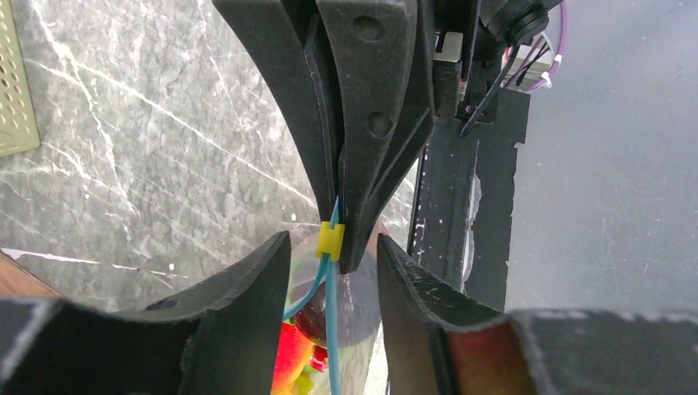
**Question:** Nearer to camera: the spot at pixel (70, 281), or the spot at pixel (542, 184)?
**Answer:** the spot at pixel (70, 281)

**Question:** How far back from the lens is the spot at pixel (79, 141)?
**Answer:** 39.3 centimetres

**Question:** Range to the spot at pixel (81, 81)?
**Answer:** 40.1 centimetres

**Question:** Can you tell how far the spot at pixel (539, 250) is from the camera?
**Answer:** 42.4 centimetres

